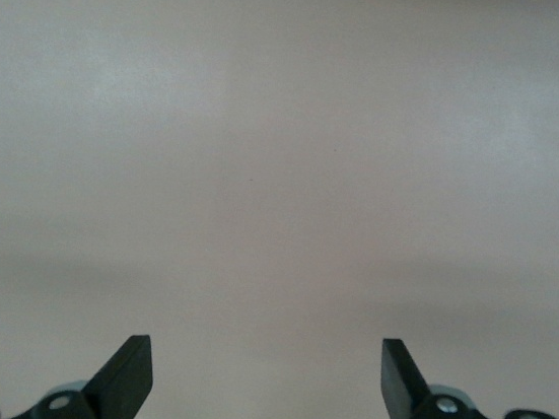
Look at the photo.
How far is the spot at pixel [113, 165] to the spot at pixel [340, 49]?
A: 0.18 metres B: 0.76 metres C: 0.37 metres D: 0.09 metres

C: 0.37 metres

What's the camera's distance to the spot at pixel [113, 165]?
A: 0.16 metres B: 0.09 metres C: 0.31 metres D: 0.58 metres

D: 0.58 metres

How far is the spot at pixel [281, 258] away from the spot at pixel [251, 176]?
A: 0.19 metres B: 0.13 metres

B: 0.13 metres

I want to know how far the spot at pixel [215, 393] is from the camera.
A: 0.20 metres B: 1.12 metres C: 0.63 metres D: 0.35 metres

C: 0.63 metres

How far does the camera sit from the spot at pixel [89, 241]?
A: 0.60 metres B: 0.21 metres C: 1.02 metres D: 0.36 metres

A: 0.60 metres

The spot at pixel [215, 393] to the spot at pixel [89, 241], how far?
A: 0.55 metres B: 0.31 metres C: 0.17 metres

B: 0.31 metres

